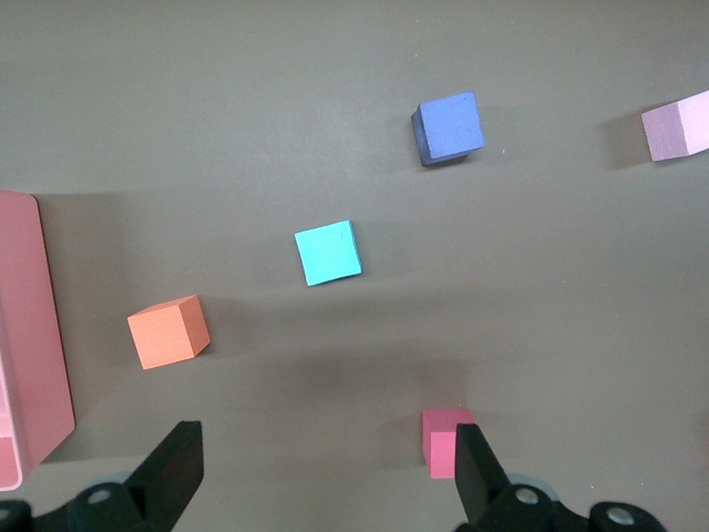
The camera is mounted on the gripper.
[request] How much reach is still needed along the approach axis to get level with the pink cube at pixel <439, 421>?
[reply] 351 mm
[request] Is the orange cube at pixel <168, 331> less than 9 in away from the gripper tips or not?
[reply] No
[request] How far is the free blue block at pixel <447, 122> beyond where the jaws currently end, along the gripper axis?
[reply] 306 mm
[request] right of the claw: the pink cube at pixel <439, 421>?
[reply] Yes
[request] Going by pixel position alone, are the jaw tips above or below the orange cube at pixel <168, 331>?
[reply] Below
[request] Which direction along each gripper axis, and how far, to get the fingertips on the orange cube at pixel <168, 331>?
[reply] Left: 199 mm, down: 32 mm, forward: 305 mm
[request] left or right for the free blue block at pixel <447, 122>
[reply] Right
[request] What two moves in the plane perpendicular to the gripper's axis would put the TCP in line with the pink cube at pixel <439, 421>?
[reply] Right: 110 mm, down: 155 mm
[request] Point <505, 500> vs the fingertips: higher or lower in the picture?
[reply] Lower
